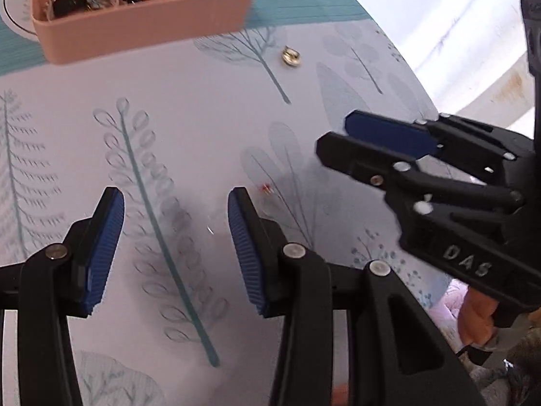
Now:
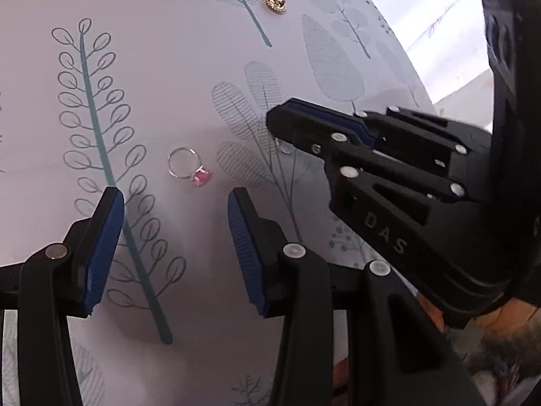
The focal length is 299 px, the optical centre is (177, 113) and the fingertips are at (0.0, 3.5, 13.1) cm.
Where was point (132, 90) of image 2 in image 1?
[173, 164]
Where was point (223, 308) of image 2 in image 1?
[259, 336]
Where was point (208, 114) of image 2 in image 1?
[239, 178]
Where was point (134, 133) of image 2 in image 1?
[178, 203]
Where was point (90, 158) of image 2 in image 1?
[143, 227]
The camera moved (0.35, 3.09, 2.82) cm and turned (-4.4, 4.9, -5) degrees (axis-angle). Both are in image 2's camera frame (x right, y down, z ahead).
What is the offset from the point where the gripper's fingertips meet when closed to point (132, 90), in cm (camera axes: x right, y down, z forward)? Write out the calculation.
Match in image 1: (173, 164)
Lens distortion: small
Without the rotation = (173, 164) rotated by (4.4, -4.9, 5) degrees = (144, 139)
Parallax in y = 139 - 90 = 49 px
Pixels from centre = 139 - 113 = 26 px
Depth = (focal length * move down - pixels from centre * move ahead) / parallax = (299 * 3.09 - 26 * 2.82) / 49 = (923.91 - 73.32) / 49 = 850.59 / 49 = 17.4 cm
Right of the camera = (x - centre x) * depth / focal length = (132 - 177) * 17.4 / 299 = -2.6 cm
Down from the camera = (y - centre y) * depth / focal length = (90 - 113) * 17.4 / 299 = -1.3 cm
Offset = (right, down, depth) - fingertips = (-2.6, -1.3, 17.4) - (0.0, 3.5, 13.1) = (-2.6, -4.8, 4.3) cm
Between the fingers? no
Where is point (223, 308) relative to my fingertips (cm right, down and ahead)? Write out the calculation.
Match in image 1: (259, 336)
Lens distortion: too large to triangulate
Depth by eye ~ 12.8 cm
Right of the camera ~ 2.4 cm
Down from the camera ~ 10.0 cm
Offset = (right, down, depth) - fingertips = (2.4, 10.0, 12.8) - (0.0, 3.5, 13.1) = (2.4, 6.5, -0.3) cm
Between the fingers? no
